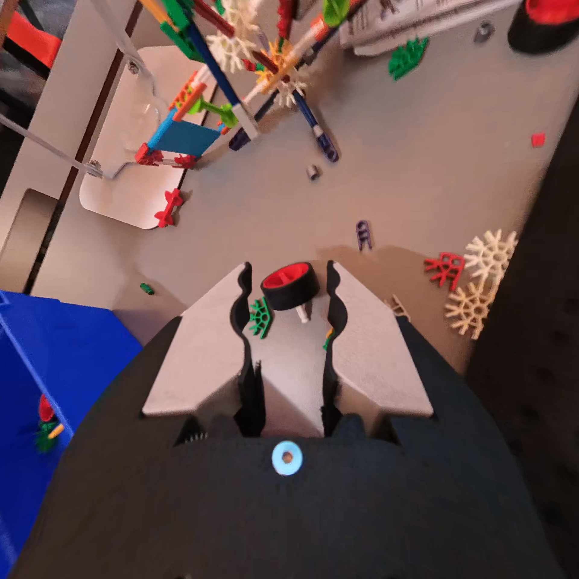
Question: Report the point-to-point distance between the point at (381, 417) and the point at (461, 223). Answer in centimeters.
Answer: 17.1 cm

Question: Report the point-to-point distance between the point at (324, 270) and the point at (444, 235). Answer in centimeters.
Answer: 9.2 cm

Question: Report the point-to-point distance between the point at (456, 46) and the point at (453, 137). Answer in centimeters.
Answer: 7.8 cm

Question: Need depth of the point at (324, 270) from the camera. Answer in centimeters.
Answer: 20.5 cm

